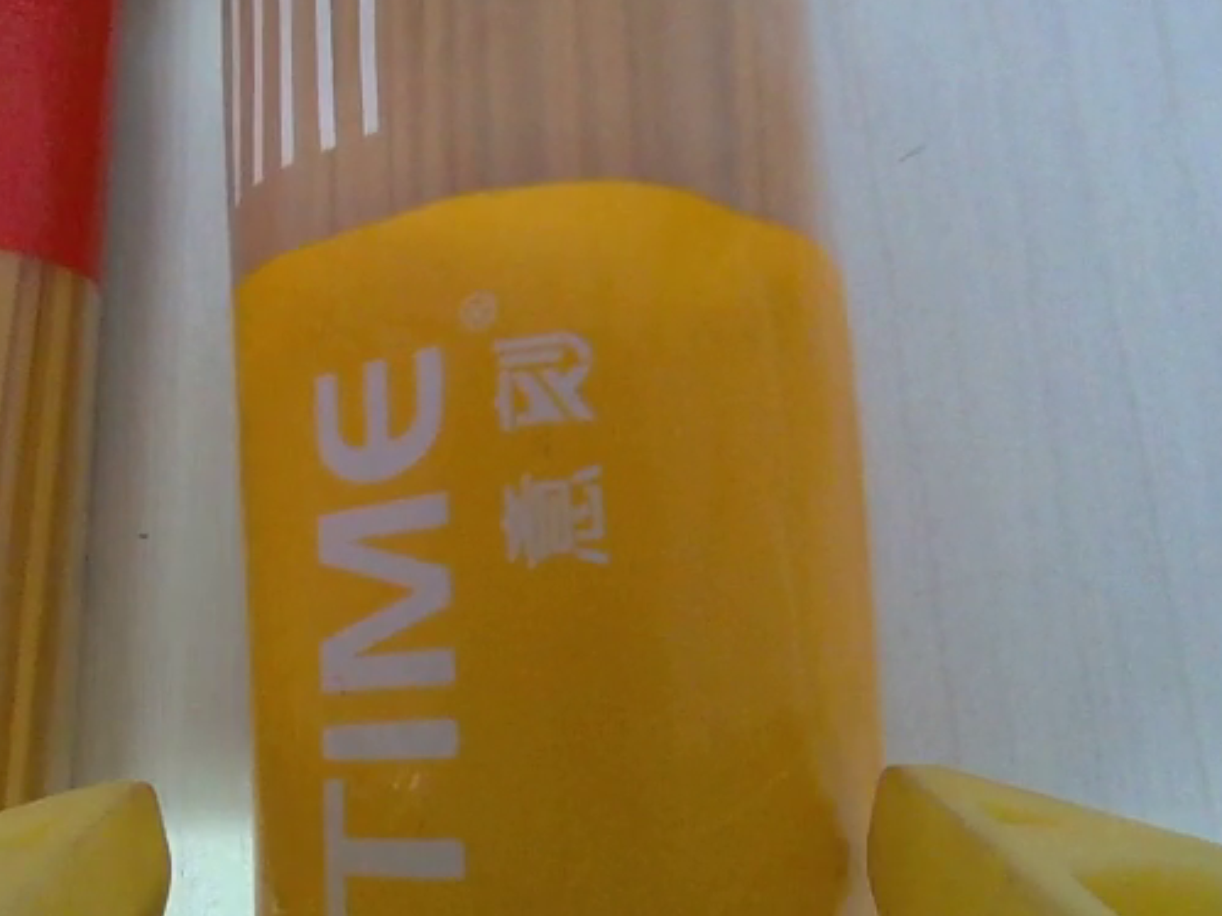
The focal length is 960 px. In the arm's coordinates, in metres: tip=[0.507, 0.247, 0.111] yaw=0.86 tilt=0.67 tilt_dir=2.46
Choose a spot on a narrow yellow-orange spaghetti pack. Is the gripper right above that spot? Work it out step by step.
Narrow yellow-orange spaghetti pack: pixel (544, 593)
Spot straight below the gripper: (519, 820)
Offset right in the image ~ 0.003 m
Offset up in the image ~ 0.021 m
Image right, in the arm's axes = (cos(yaw), sin(yaw)) = (cos(0.86), sin(0.86)) = (0.652, 0.758)
Image up, in the arm's axes = (-sin(yaw), cos(yaw)) = (-0.758, 0.652)
Move = offset right * image right + offset up * image up = 0.003 * (0.652, 0.758) + 0.021 * (-0.758, 0.652) = (-0.014, 0.016) m
Target = tip + move = (0.507, 0.247) + (-0.014, 0.016) = (0.493, 0.263) m
Length of the move = sqrt((-0.014)**2 + 0.016**2) = 0.021 m
Lined up (within 0.02 m)? 0.021 >= 0.02, so no
